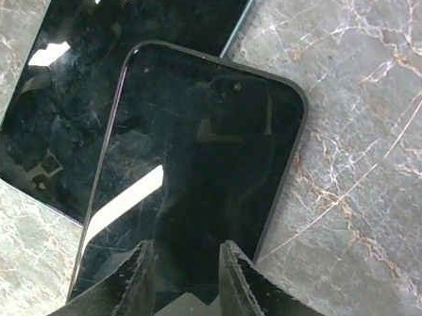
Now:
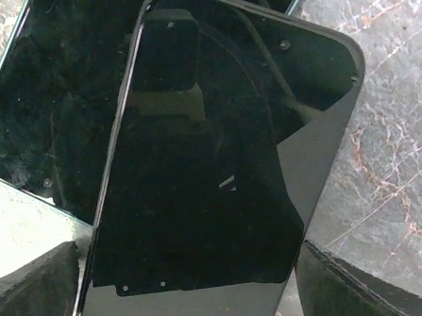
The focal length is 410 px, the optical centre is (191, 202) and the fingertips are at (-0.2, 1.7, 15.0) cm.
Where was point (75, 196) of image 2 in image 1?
[62, 196]
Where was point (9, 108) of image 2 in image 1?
[15, 127]
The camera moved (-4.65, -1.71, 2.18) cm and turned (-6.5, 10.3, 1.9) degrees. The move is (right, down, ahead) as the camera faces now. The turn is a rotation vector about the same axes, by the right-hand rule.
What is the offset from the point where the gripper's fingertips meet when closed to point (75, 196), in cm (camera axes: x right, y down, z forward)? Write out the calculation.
Same point in image 1: (62, 196)
Lens distortion: small
Corrected for the turn = (62, 196) rotated by (6.5, -10.3, -1.9) degrees = (-27, 153)
Disparity in x = -27 - 75 = -102 px
Pixels from centre = -27 - 191 = -218 px
Depth = (focal length * move right - pixels from centre * move ahead) / disparity = (410 * (-4.65) - (-218) * 2.18) / (-102) = (-1906.5 - (-475.24)) / (-102) = -1431.26 / (-102) = 14.0 cm
Right of the camera = (x - centre x) * depth / focal length = (75 - 191) * 14.0 / 410 = -4.0 cm
Down from the camera = (y - centre y) * depth / focal length = (196 - 202) * 14.0 / 410 = -0.2 cm
From the fingertips = (right, down, depth) - fingertips = (-4.0, -0.2, 14.0) - (-0.2, 1.7, 15.0) = (-3.8, -1.9, -1.0) cm
Between the fingers? no
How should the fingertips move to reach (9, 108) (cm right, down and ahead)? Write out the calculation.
Same point in image 1: (15, 127)
Lens distortion: small
Corrected for the turn = (15, 127) rotated by (6.5, -10.3, -1.9) degrees = (-91, 75)
Disparity in x = -91 - 9 = -100 px
Pixels from centre = -91 - 191 = -282 px
Depth = (focal length * move right - pixels from centre * move ahead) / disparity = (410 * (-4.65) - (-282) * 2.18) / (-100) = (-1906.5 - (-614.76)) / (-100) = -1291.74 / (-100) = 12.9 cm
Right of the camera = (x - centre x) * depth / focal length = (9 - 191) * 12.9 / 410 = -5.7 cm
Down from the camera = (y - centre y) * depth / focal length = (108 - 202) * 12.9 / 410 = -3.0 cm
From the fingertips = (right, down, depth) - fingertips = (-5.7, -3.0, 12.9) - (-0.2, 1.7, 15.0) = (-5.5, -4.7, -2.1) cm
Between the fingers? no
